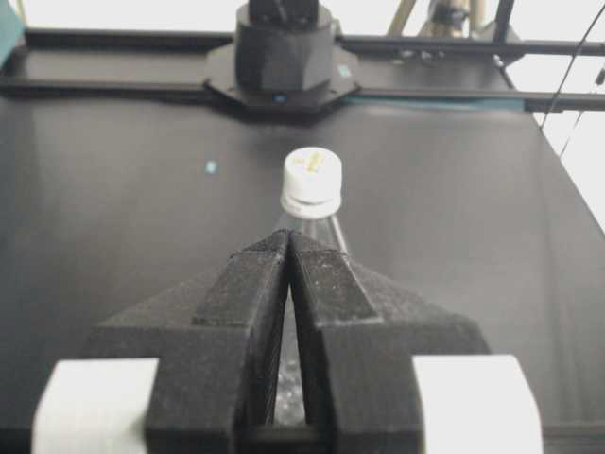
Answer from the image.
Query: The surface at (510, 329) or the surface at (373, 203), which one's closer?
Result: The surface at (510, 329)
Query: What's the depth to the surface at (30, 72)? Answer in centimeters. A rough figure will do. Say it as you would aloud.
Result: Seventy-nine centimetres
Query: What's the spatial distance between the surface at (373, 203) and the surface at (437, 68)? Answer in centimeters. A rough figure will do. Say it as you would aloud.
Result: Thirty-four centimetres
